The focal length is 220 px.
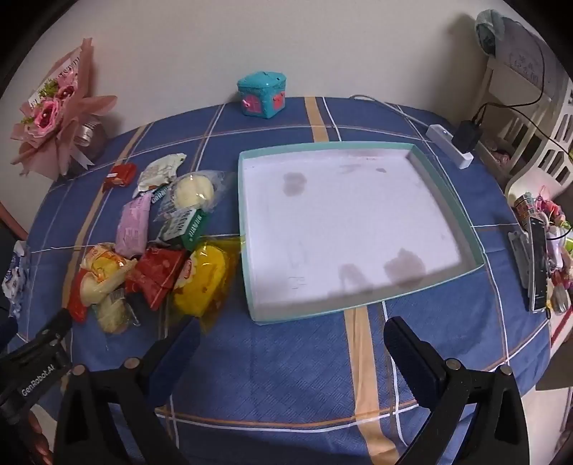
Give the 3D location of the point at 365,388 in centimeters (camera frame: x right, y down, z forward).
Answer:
(7.4, 13.4, 17.6)

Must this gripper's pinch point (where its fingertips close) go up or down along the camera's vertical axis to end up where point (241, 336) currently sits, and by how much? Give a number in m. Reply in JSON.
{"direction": "down", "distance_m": 0.048}

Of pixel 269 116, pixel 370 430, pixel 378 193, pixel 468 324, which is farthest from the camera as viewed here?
pixel 269 116

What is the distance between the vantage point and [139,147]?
0.369m

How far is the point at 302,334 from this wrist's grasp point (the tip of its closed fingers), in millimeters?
89

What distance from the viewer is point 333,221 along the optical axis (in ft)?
0.862

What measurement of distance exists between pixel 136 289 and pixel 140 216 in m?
0.102

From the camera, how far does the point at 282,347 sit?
19.9cm

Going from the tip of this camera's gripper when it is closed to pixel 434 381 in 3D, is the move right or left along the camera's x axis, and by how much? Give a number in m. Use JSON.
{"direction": "right", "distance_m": 0.050}

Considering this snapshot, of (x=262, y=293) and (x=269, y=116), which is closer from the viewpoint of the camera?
(x=262, y=293)

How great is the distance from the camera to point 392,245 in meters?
0.247

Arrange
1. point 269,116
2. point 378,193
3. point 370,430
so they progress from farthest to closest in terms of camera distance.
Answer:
point 269,116 → point 378,193 → point 370,430

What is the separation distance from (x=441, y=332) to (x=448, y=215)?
0.170 m

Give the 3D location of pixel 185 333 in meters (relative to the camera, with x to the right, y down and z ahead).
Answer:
(-0.047, 0.037, 0.087)

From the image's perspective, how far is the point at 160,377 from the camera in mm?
62

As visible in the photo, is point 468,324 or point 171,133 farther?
point 171,133

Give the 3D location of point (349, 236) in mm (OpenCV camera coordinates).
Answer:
(69, -17, 253)

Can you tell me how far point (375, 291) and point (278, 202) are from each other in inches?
6.30

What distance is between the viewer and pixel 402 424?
0.152 metres

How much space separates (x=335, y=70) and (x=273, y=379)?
23.13 inches

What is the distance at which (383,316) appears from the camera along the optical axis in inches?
8.30

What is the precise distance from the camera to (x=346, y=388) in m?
0.178

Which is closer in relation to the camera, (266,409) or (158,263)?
(266,409)

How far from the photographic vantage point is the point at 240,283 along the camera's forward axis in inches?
9.07

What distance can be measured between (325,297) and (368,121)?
0.375 m

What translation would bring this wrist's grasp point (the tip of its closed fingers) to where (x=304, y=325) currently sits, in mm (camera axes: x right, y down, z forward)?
(13, 37, 80)

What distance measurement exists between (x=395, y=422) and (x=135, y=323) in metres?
0.305
